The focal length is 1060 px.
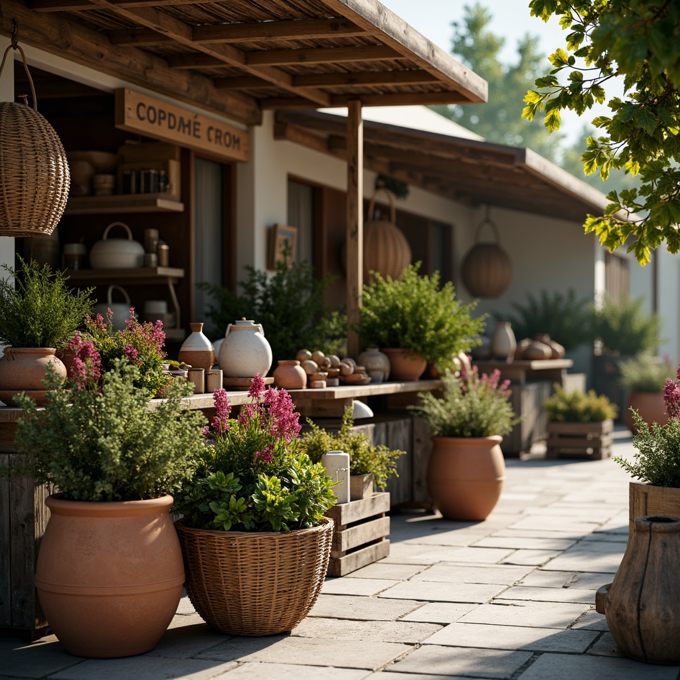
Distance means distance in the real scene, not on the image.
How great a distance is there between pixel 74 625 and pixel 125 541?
1.19 feet

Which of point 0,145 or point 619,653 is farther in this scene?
point 0,145

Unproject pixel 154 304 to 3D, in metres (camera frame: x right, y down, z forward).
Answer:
(-1.35, -0.26, 7.76)

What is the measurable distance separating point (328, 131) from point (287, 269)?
1.39 metres

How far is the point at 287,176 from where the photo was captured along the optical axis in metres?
9.37

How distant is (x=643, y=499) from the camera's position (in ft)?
15.1

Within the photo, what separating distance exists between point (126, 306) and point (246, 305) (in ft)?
2.80

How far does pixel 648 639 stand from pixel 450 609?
3.58 ft

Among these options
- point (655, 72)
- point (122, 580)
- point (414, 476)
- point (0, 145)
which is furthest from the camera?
point (414, 476)

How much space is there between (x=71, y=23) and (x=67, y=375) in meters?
2.37

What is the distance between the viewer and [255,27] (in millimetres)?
5926

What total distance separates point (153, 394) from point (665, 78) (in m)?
2.54

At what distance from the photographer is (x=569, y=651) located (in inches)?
161

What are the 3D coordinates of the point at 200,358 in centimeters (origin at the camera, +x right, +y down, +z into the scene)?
(-75, 10, 568)

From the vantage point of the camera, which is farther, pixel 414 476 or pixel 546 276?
pixel 546 276

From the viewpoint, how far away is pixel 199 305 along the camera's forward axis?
27.0ft

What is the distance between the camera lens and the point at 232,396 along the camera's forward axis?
5.52 m

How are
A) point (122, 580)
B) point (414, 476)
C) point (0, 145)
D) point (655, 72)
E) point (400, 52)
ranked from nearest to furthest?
point (655, 72), point (122, 580), point (0, 145), point (400, 52), point (414, 476)

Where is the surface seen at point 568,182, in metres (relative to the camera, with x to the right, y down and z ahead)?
(2.46, -1.70, 11.47)

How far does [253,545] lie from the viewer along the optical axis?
419 centimetres

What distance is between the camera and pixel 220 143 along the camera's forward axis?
26.4 feet

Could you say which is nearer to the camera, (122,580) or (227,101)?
(122,580)

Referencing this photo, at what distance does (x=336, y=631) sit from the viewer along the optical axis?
441 cm
